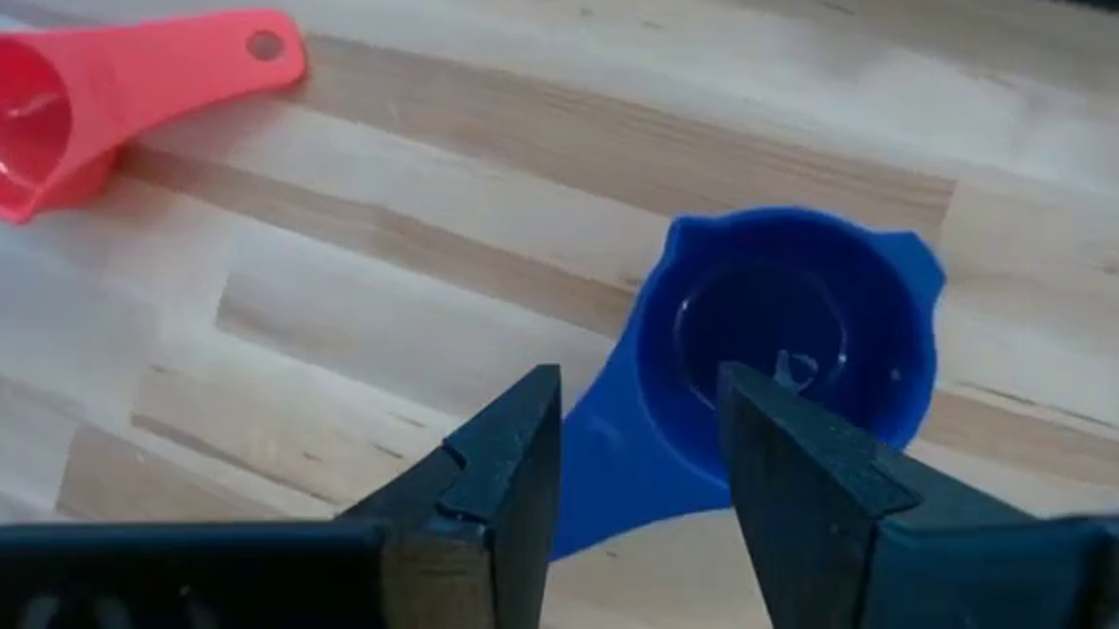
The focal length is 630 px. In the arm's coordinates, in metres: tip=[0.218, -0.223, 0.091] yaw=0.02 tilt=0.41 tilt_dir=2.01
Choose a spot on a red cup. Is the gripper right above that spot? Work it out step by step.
Red cup: at (63, 92)
Spot straight below the gripper: (670, 348)
Error right in the picture ≈ -0.219 m
Error up in the picture ≈ 0.089 m
Picture right, in the arm's axes = (cos(yaw), sin(yaw)) = (cos(0.02), sin(0.02)) = (1.000, 0.020)
Picture up, in the arm's axes = (-sin(yaw), cos(yaw)) = (-0.020, 1.000)
Move = error right * picture right + error up * picture up = -0.219 * (1.000, 0.020) + 0.089 * (-0.020, 1.000) = (-0.221, 0.085) m
Goal = tip + move = (0.218, -0.223) + (-0.221, 0.085) = (-0.003, -0.138) m
Length of the move = sqrt((-0.221)^2 + 0.085^2) = 0.237 m
Lined up (within 0.02 m)? 0.237 >= 0.02, so no
